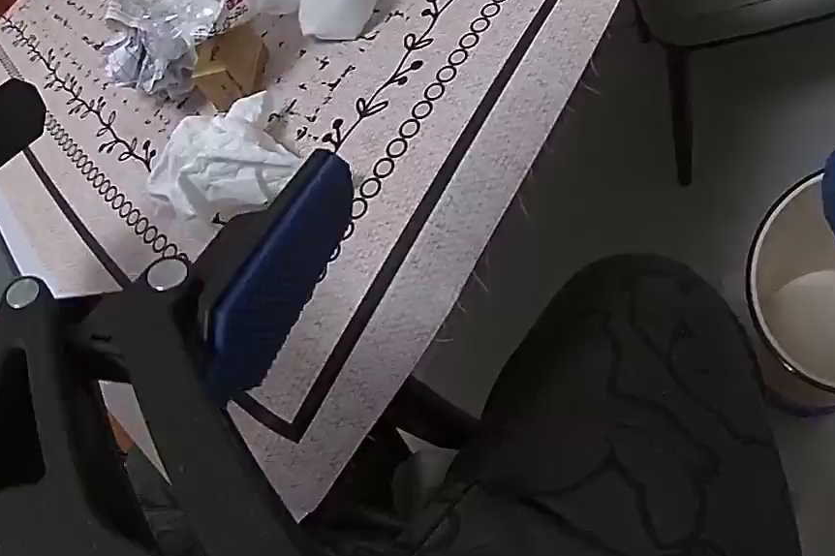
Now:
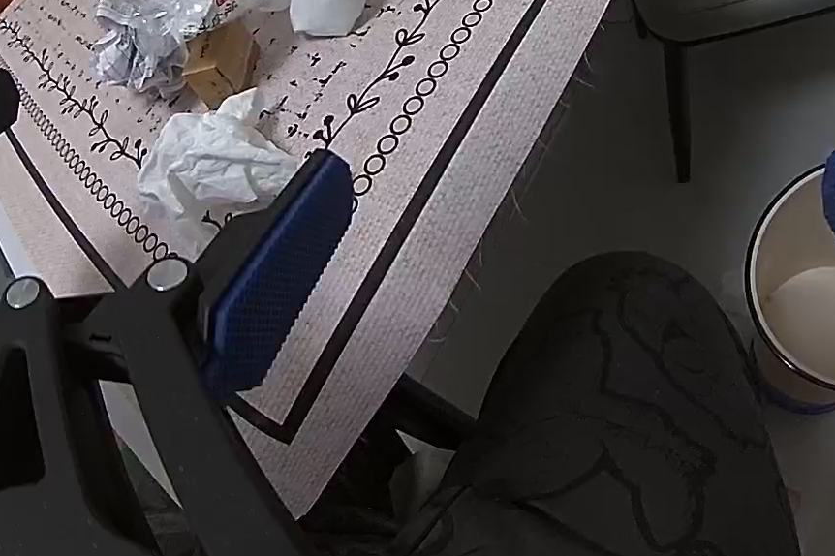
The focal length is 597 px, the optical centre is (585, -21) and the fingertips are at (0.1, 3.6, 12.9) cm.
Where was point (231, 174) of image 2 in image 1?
[242, 176]
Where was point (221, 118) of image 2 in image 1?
[231, 121]
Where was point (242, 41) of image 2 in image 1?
[251, 44]
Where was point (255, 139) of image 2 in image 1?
[265, 142]
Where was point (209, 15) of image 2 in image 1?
[220, 18]
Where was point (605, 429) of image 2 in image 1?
[613, 428]
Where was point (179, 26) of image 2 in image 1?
[190, 29]
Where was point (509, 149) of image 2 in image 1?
[516, 153]
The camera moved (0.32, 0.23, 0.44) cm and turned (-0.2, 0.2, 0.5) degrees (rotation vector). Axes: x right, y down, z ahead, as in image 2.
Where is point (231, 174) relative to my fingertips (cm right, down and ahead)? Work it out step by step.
In image 1: (242, 176)
Lens distortion: too large to triangulate
Depth by eye ≈ 21.3 cm
Right of the camera ≈ -15.2 cm
Down from the camera ≈ 8.3 cm
From the fingertips = (right, down, depth) − fingertips = (-15.2, 8.3, 21.3) − (0.1, 3.6, 12.9) = (-15.3, 4.7, 8.4) cm
Is that point where the fingertips would close? no
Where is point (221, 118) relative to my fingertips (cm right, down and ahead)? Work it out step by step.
In image 1: (231, 121)
Lens distortion: too large to triangulate
Depth by eye ≈ 23.0 cm
Right of the camera ≈ -16.6 cm
Down from the camera ≈ 6.3 cm
From the fingertips = (right, down, depth) − fingertips = (-16.6, 6.3, 23.0) − (0.1, 3.6, 12.9) = (-16.7, 2.7, 10.1) cm
Is that point where the fingertips would close? no
